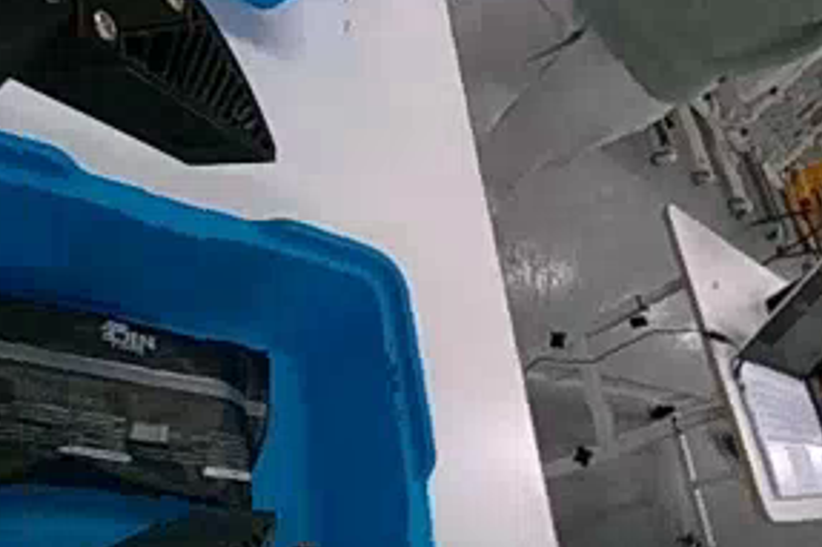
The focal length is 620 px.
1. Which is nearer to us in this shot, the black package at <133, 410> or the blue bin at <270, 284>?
the black package
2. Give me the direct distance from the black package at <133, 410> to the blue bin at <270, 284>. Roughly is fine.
about 9cm
